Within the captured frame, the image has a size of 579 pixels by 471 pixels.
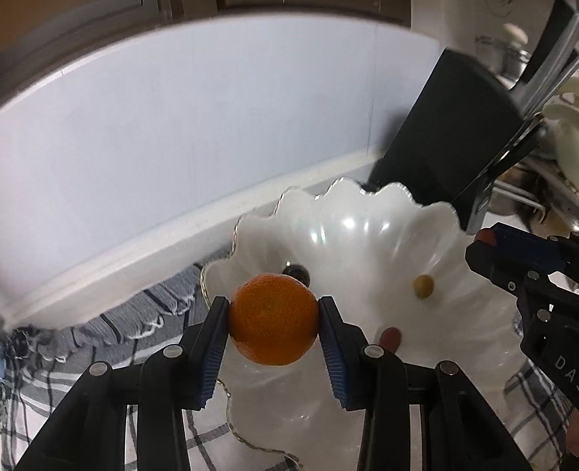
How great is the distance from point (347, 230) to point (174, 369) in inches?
9.50

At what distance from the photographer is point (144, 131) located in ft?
0.615

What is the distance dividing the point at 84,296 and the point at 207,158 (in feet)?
0.690

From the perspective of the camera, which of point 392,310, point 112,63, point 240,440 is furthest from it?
point 392,310

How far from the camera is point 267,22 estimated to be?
180 millimetres

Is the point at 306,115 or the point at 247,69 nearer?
the point at 247,69

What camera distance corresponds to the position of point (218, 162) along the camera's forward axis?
252 millimetres

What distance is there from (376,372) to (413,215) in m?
0.237

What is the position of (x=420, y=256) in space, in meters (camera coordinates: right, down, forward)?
(0.146, 0.023, 0.262)

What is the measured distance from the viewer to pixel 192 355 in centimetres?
7.5

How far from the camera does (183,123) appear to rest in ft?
0.674

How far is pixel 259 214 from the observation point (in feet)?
0.980

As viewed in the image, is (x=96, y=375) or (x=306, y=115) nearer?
(x=96, y=375)

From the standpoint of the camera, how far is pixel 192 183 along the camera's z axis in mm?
250

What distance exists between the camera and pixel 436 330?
215 mm

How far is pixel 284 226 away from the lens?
0.260 metres

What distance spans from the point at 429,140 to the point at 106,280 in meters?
0.391

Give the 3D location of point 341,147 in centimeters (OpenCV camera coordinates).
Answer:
(7.3, -12.1, 33.7)

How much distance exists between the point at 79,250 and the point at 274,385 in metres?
0.236

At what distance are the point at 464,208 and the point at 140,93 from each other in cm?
33.8

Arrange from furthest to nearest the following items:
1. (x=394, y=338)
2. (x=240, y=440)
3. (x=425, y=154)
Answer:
(x=425, y=154) → (x=394, y=338) → (x=240, y=440)

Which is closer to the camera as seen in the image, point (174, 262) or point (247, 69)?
point (247, 69)

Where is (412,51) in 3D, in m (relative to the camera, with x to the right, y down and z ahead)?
(0.192, -0.277, 0.287)
